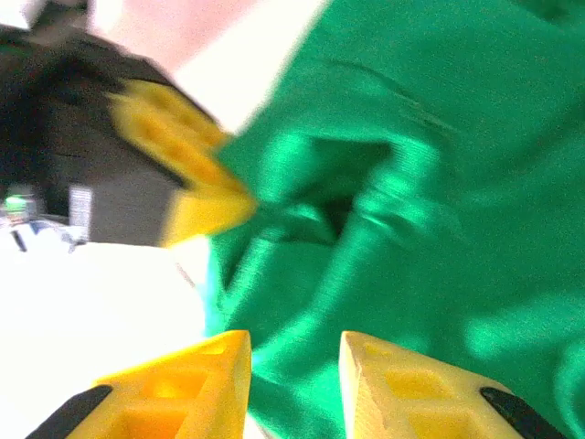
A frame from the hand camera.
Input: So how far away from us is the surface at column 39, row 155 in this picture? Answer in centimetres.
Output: Roughly 11.8 centimetres.
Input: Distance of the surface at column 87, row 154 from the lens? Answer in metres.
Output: Roughly 0.119 metres.
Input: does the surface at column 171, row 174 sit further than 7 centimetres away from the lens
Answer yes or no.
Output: Yes.
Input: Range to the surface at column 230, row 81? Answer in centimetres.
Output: Roughly 22.8 centimetres.
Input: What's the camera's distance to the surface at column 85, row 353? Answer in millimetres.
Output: Roughly 309 millimetres.
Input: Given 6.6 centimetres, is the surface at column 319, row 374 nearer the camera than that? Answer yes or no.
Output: No.
